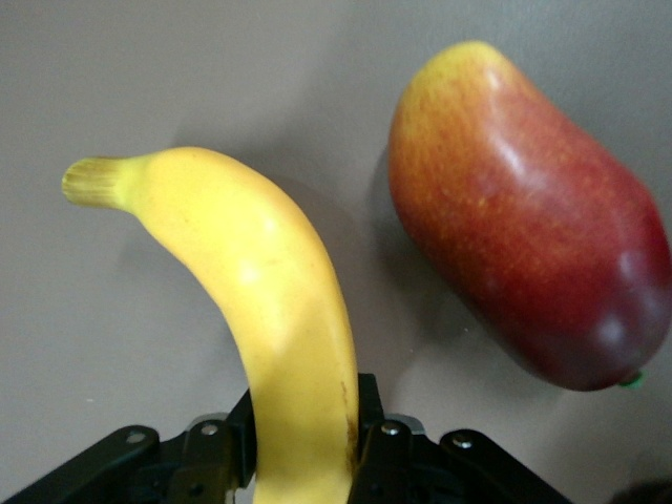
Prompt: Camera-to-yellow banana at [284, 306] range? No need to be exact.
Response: 0.11 m

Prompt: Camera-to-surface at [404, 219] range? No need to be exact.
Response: 0.14 m

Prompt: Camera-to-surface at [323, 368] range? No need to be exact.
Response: 0.12 m

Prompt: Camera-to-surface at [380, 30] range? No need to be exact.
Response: 0.17 m

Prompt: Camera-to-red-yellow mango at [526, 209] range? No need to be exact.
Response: 0.11 m

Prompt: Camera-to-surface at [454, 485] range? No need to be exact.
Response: 0.10 m

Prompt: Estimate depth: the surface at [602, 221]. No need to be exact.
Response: 0.11 m

